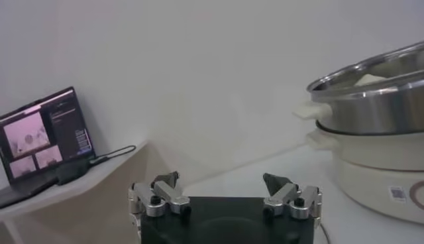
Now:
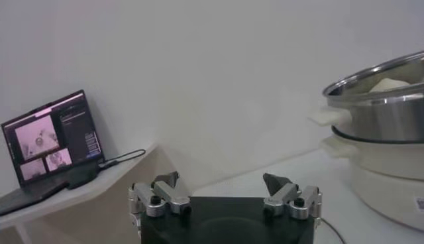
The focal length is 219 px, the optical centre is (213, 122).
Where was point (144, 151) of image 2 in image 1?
[134, 147]
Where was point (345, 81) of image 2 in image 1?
[329, 78]
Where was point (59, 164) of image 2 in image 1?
[50, 161]
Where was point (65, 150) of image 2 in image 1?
[56, 147]
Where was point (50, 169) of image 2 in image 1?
[40, 166]
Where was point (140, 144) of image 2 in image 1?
[131, 140]
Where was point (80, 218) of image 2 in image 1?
[71, 215]
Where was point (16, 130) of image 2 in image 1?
[5, 127]
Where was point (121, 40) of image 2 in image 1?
[111, 36]
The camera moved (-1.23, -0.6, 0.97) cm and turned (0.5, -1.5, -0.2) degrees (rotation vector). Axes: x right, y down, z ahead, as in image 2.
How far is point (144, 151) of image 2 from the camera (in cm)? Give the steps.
Same point in image 1: (134, 147)
Lens distortion: small
Without the rotation = (134, 147) rotated by (-0.5, 1.5, 0.2) degrees = (140, 148)
Disparity in x = 140 − 144 = -4 px, too small to triangulate
Estimated depth ≈ 62.6 cm
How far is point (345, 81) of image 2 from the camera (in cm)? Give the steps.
Same point in image 1: (329, 78)
Lens distortion: small
Without the rotation = (329, 78) rotated by (-0.5, 1.5, 0.2) degrees = (336, 80)
Disparity in x = 336 − 345 = -9 px, too small to triangulate
Estimated depth ≈ 44.8 cm
